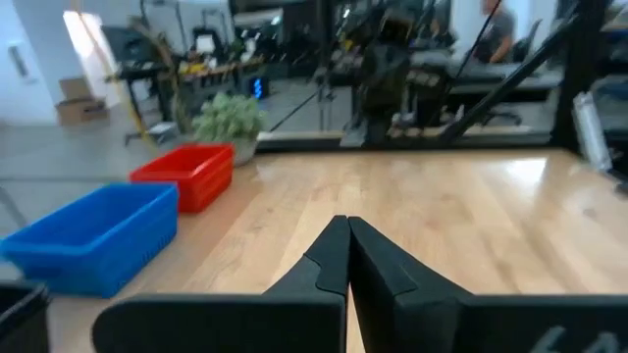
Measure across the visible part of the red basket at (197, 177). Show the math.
True span ~ 16.2 cm
Opposite edges: (130, 178), (231, 178)
Span in the image = 231 - 130 = 101 px
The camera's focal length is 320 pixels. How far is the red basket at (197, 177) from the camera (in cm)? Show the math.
Distance from the camera = focal length * true span / span in the image = 320 * 16.2 / 101 = 51.3 cm
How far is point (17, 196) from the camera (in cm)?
284.8
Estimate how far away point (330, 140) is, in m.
0.763
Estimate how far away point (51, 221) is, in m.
0.363
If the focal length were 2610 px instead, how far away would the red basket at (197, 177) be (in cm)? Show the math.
Distance from the camera = focal length * true span / span in the image = 2610 * 16.2 / 101 = 418.6 cm
